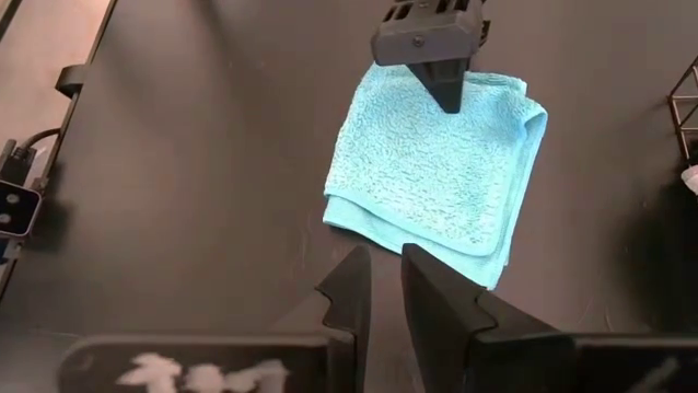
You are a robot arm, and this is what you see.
Judging from the image, how far is point (520, 137) from point (602, 228), in inches?
Answer:
4 inches.
Estimate how far from the lens point (358, 161) is. Give it in inches.
Answer:
12 inches.
How far would I have to move to get from point (358, 161) to point (623, 312) in a straight line, in inches?
Answer:
9 inches.
